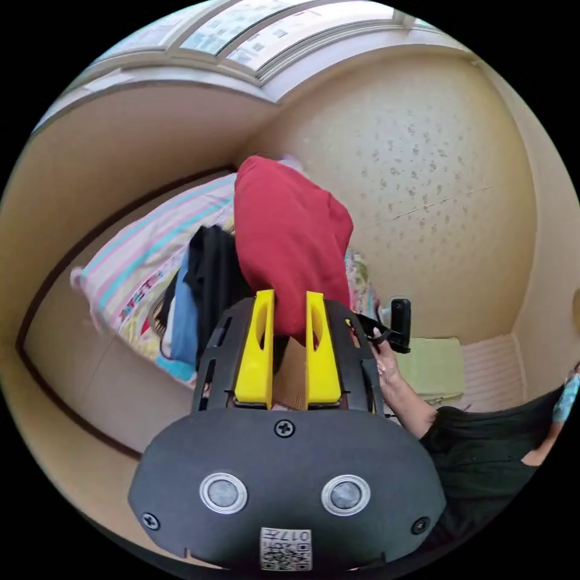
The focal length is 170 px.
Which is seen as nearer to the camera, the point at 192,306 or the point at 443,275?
the point at 192,306

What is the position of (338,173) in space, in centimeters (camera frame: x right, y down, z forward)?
(41.2, -112.9, 129.5)

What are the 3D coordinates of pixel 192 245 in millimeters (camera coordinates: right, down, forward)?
(-253, -128, 375)

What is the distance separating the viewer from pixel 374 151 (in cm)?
103.0

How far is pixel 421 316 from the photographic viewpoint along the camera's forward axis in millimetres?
2122

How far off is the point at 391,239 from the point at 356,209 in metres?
0.486

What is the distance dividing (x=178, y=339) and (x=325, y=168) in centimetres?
169.6

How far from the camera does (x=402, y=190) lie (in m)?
1.169

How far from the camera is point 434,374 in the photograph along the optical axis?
197.0 cm

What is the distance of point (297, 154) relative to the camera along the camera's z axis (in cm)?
127.7

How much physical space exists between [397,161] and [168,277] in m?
1.767

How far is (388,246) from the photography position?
1.611 meters

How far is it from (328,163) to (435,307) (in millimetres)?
2254

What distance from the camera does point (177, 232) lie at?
53.3 centimetres

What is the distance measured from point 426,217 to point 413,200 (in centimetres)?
21.3

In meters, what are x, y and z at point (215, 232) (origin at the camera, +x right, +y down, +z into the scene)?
(-0.177, -0.145, 0.352)

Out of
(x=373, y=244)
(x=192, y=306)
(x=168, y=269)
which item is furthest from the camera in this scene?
(x=373, y=244)

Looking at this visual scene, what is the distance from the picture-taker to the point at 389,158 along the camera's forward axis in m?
1.020

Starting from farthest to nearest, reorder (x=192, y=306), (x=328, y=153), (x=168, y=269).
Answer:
(x=328, y=153) > (x=168, y=269) > (x=192, y=306)

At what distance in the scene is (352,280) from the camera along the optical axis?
1.547m

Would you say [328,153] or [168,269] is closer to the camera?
[168,269]

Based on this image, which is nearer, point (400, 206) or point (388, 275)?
point (400, 206)

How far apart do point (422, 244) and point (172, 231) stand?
2.034 metres
